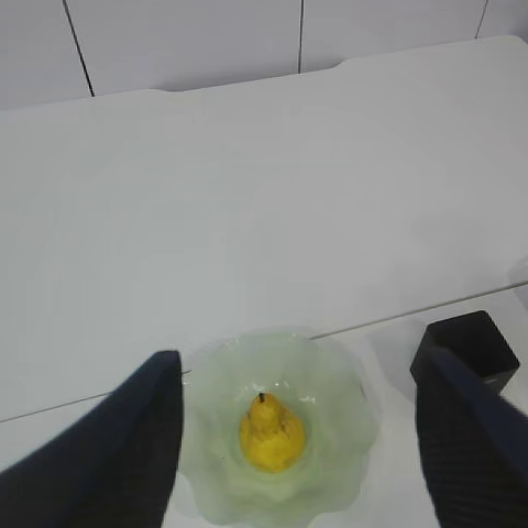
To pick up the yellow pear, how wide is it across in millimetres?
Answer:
70
